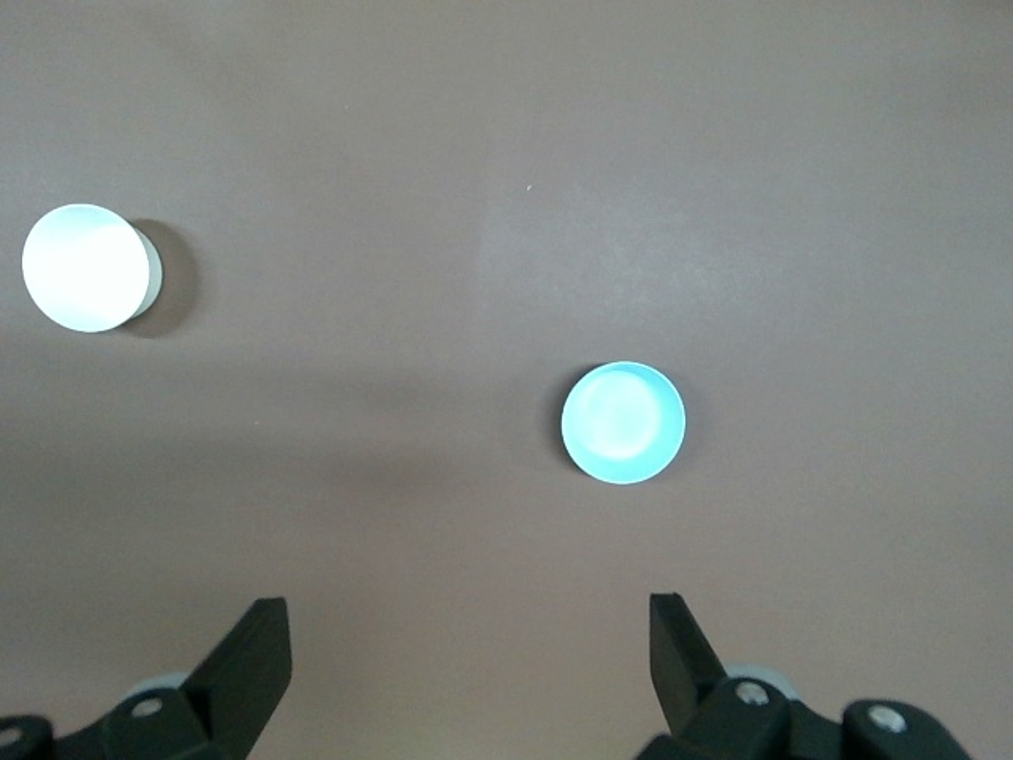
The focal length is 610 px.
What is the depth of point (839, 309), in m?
0.618
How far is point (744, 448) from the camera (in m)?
0.635
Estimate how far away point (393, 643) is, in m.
0.662
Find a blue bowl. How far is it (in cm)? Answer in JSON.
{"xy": [624, 412], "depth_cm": 62.7}
